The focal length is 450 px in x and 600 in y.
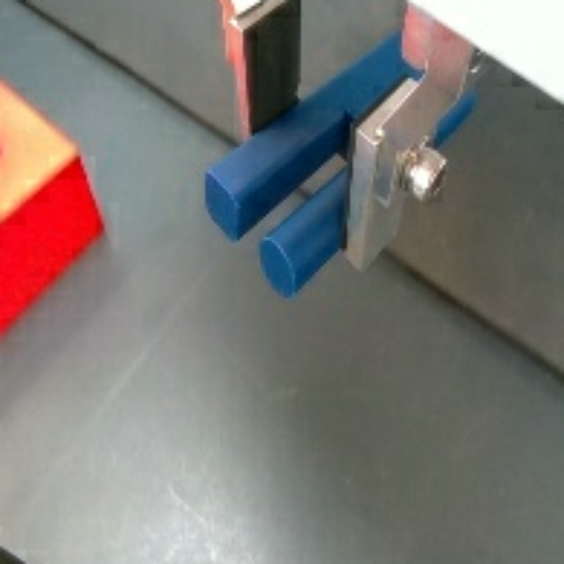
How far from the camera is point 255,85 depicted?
0.134 m

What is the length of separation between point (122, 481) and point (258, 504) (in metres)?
0.065

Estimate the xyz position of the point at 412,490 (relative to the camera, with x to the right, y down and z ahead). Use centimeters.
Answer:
(6.3, 7.5, 21.5)

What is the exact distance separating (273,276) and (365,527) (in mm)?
123

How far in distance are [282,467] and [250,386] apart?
0.120 feet

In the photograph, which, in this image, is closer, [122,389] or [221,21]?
[122,389]

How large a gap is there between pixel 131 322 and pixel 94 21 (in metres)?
0.219

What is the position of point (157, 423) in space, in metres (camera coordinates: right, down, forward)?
(-0.063, 0.054, 0.230)

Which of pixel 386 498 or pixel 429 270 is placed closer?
pixel 386 498

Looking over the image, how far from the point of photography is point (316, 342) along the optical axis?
25.1 cm

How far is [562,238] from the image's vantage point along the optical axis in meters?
0.228

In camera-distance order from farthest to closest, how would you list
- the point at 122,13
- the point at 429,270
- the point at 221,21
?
the point at 122,13, the point at 221,21, the point at 429,270

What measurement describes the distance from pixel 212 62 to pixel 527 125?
0.206m

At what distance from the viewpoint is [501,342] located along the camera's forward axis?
0.824ft

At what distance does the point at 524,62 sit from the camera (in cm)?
6.5

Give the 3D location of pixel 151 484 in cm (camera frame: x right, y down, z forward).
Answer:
(-6.2, 7.2, 21.7)

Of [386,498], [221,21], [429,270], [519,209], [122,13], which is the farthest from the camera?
[122,13]

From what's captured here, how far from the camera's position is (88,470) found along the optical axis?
22.0 centimetres

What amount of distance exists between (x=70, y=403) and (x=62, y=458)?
0.022 metres

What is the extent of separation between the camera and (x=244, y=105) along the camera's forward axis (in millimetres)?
138

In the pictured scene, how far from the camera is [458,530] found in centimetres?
20.7

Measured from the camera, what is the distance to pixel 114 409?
0.767 feet

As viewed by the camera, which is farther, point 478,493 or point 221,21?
point 221,21
